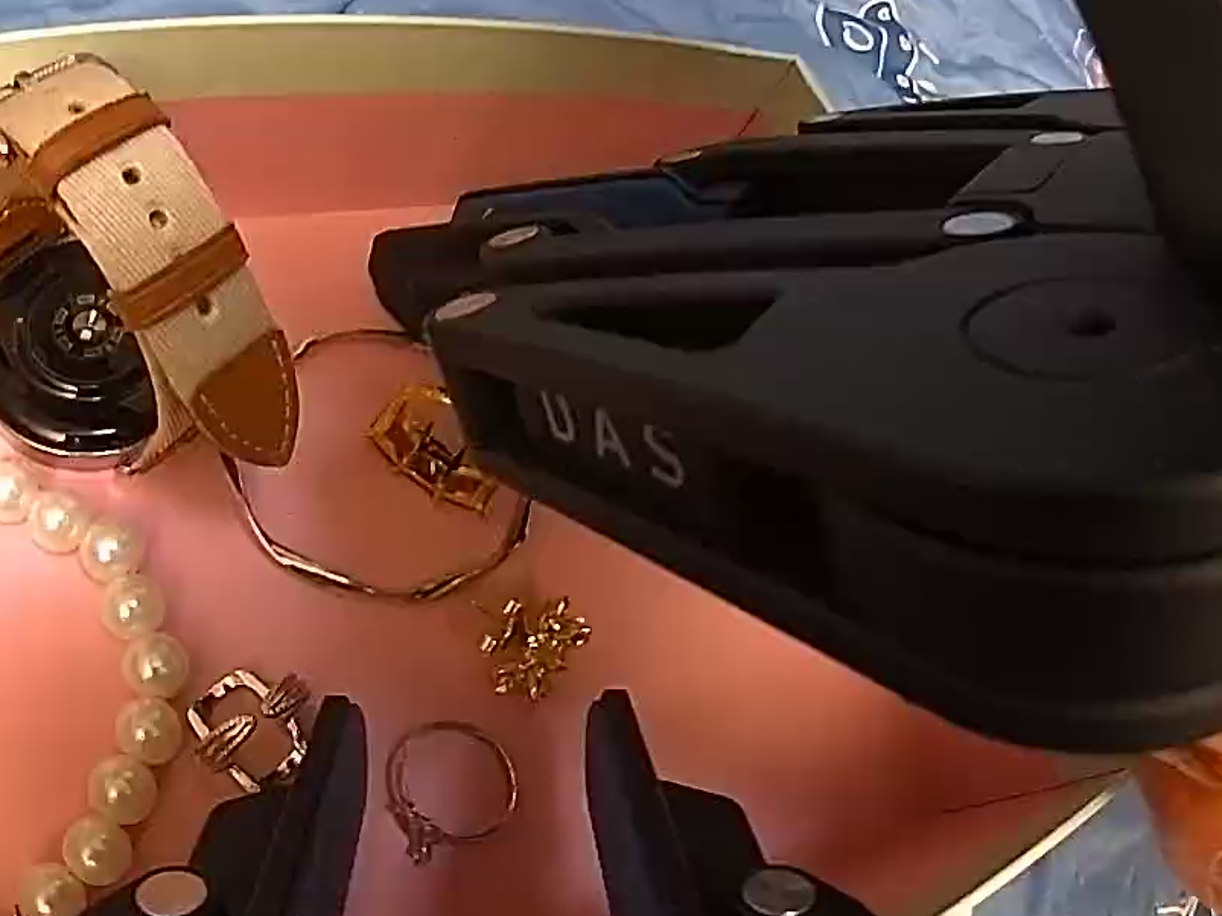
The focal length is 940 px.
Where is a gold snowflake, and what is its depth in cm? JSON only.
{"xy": [537, 645], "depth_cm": 14.9}
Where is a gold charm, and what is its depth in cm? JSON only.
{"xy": [431, 452], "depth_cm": 15.3}
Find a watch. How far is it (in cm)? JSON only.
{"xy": [125, 297], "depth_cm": 9.6}
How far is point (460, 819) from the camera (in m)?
0.13
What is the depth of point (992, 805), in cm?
14.2
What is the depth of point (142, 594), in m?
0.13
